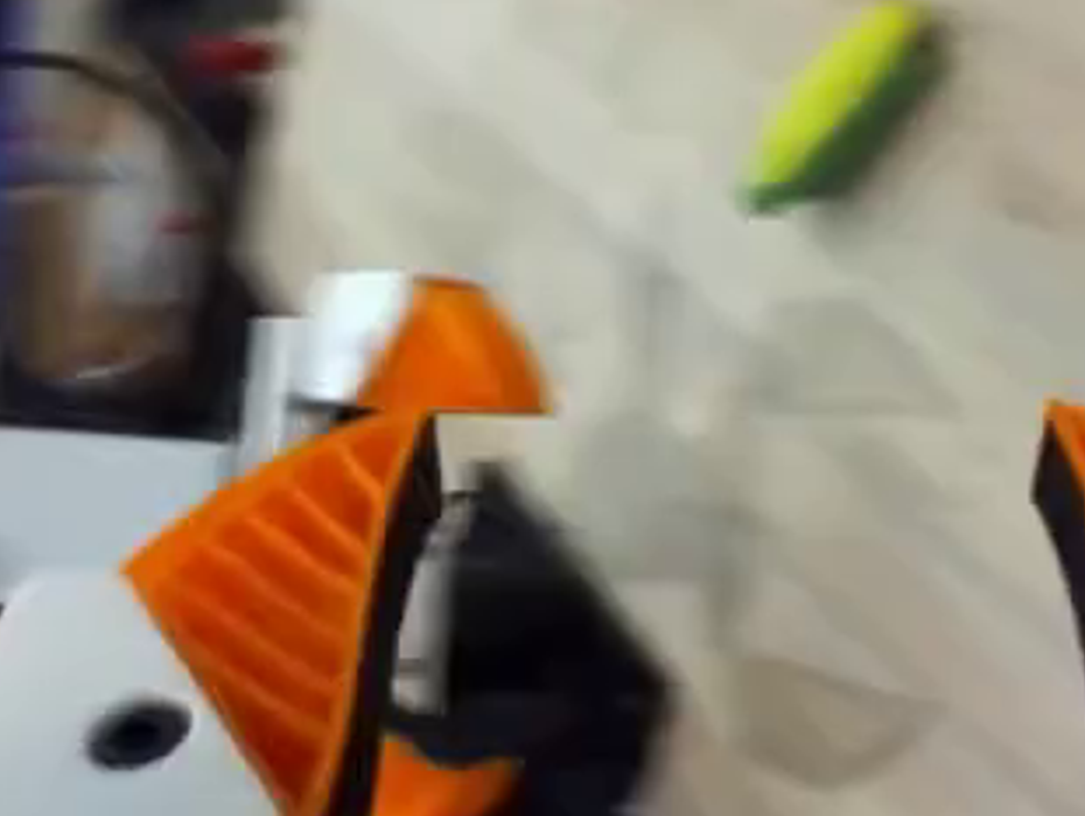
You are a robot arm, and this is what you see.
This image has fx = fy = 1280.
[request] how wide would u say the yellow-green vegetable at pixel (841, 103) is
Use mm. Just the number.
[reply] 42
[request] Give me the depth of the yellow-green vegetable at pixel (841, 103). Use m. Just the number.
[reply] 0.443
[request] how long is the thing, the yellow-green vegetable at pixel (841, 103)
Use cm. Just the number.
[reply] 9.2
